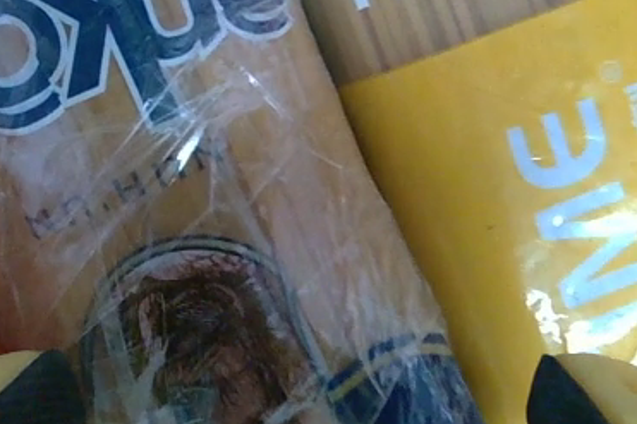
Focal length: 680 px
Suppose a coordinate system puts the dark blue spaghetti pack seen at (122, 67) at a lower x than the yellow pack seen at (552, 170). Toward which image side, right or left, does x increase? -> right
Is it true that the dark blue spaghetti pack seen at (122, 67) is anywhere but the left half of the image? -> no
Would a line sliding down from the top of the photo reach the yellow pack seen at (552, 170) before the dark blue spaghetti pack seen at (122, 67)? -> no
